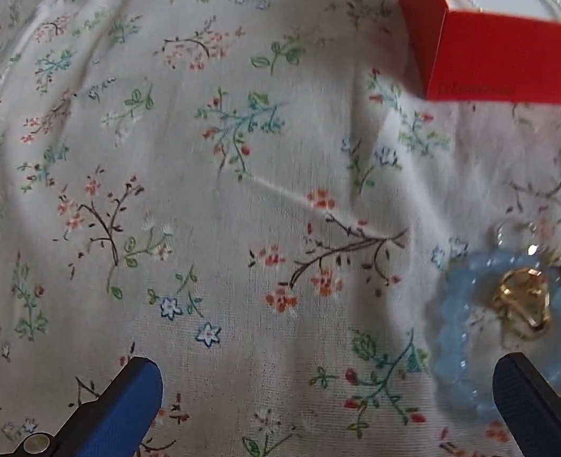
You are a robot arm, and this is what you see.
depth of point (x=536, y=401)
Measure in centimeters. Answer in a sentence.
Looking through the camera, point (x=536, y=401) is about 7.0 cm away.
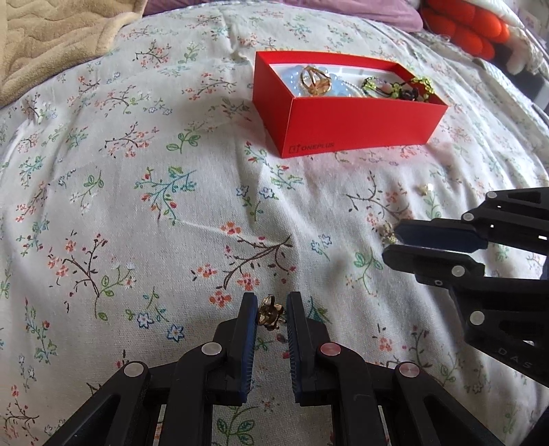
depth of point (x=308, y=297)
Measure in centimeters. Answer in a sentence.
Looking through the camera, point (x=308, y=297) is about 13.8 cm away.
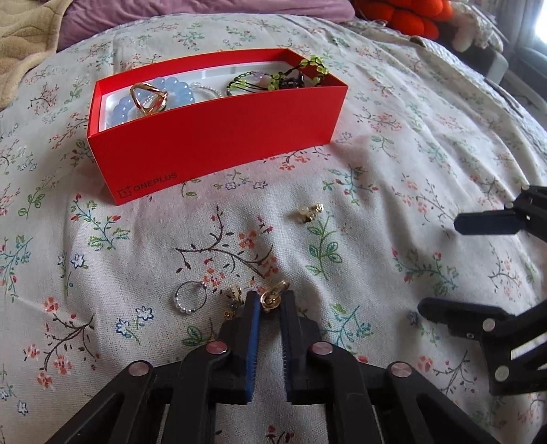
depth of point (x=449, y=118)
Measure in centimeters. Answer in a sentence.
Looking through the camera, point (x=449, y=118) is about 28.2 cm away.
